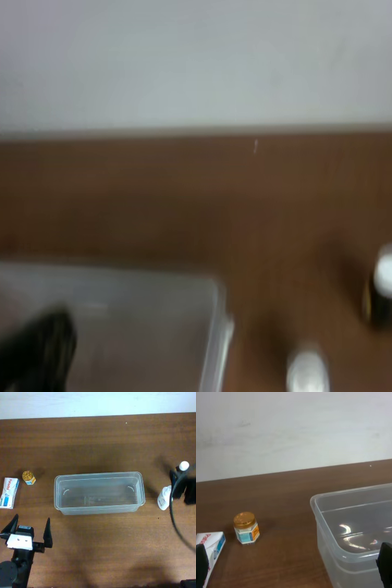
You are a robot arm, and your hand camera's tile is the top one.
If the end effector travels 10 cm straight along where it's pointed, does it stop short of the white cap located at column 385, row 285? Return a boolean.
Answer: True
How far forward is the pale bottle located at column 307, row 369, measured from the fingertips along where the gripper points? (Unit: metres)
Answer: The pale bottle located at column 307, row 369: 0.128 m.
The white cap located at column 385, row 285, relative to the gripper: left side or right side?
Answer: It's right for the white cap located at column 385, row 285.
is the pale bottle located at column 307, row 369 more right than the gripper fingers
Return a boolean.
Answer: True
